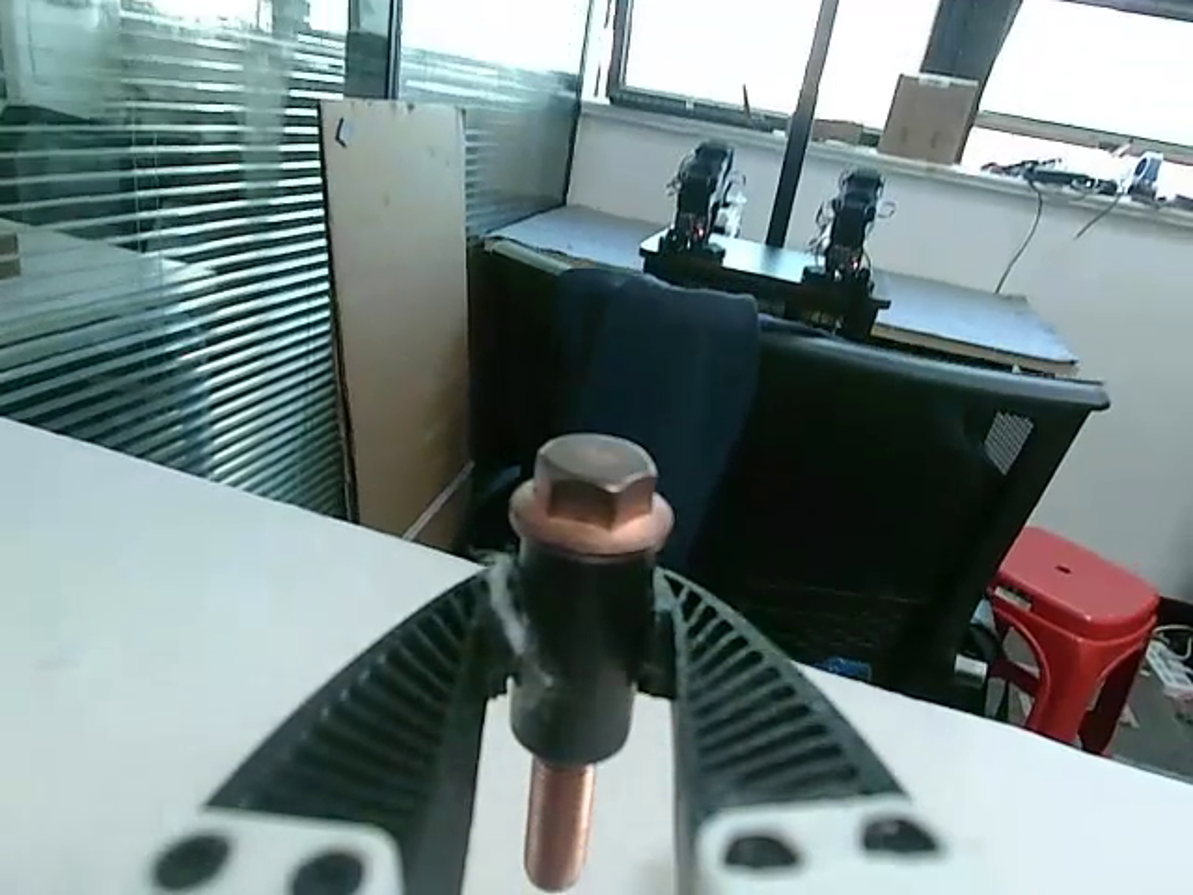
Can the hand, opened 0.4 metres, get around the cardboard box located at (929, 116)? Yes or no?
yes

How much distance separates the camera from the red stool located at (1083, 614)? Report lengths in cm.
approximately 119.2 centimetres

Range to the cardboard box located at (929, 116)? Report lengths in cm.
approximately 189.1 centimetres

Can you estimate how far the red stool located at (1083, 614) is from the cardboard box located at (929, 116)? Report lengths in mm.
approximately 1202 millimetres

